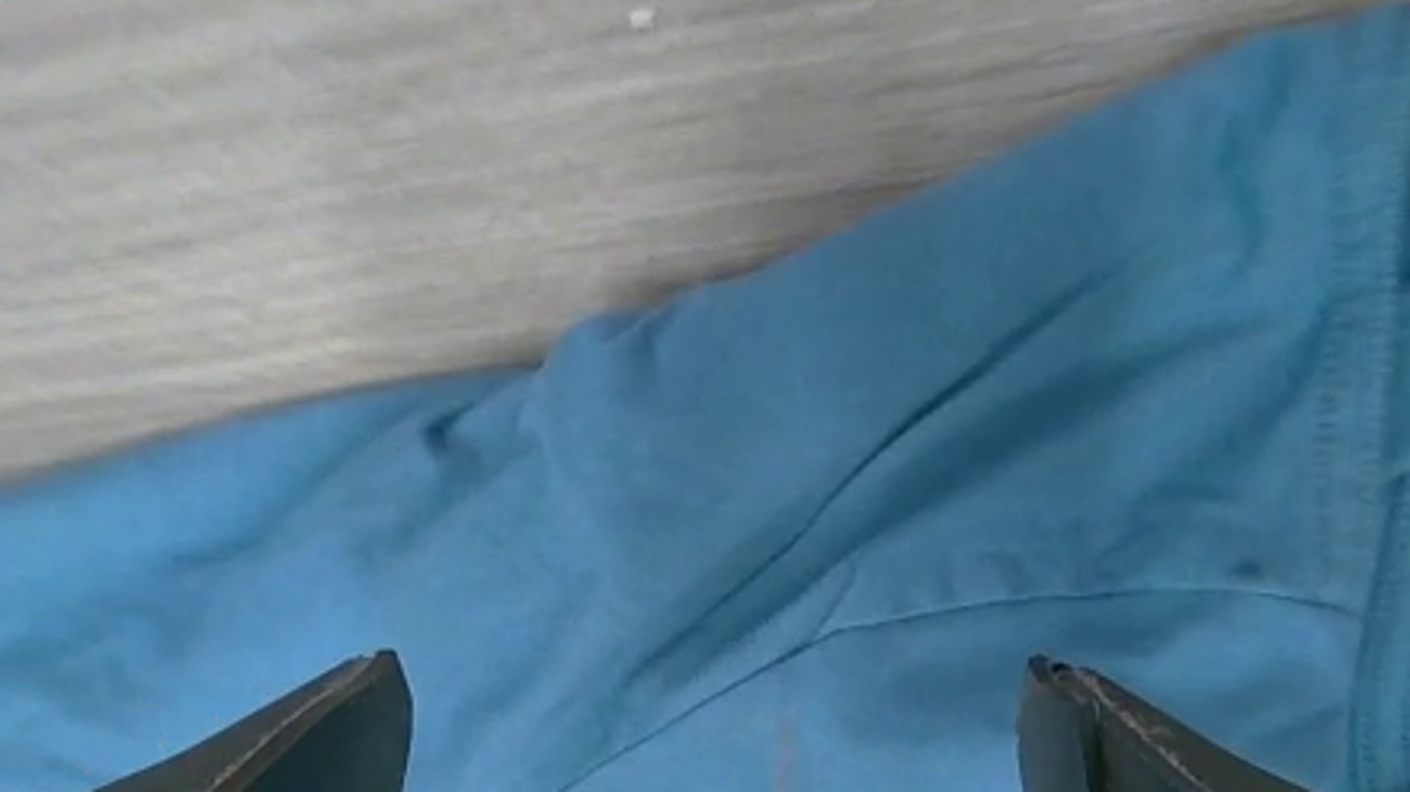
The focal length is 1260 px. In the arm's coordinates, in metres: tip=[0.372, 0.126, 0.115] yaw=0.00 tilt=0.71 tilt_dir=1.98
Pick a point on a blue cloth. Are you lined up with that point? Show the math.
Blue cloth: at (1203, 399)
Where the gripper would land if it went straight down: (869, 540)
Offset right in the picture ≈ 0.054 m
Offset up in the picture ≈ 0.027 m
Picture right, in the arm's axes = (cos(yaw), sin(yaw)) = (cos(0.00), sin(0.00)) = (1.000, 0.000)
Picture up, in the arm's axes = (-sin(yaw), cos(yaw)) = (0.000, 1.000)
Move = offset right × picture right + offset up × picture up = 0.054 × (1.000, 0.000) + 0.027 × (0.000, 1.000) = (0.054, 0.027) m
Target = tip + move = (0.372, 0.126) + (0.054, 0.027) = (0.426, 0.153) m
Distance to move = √(0.054² + 0.027²) = 0.060 m
Lined up (within 0.02 m)? 0.060 ≥ 0.02, so no
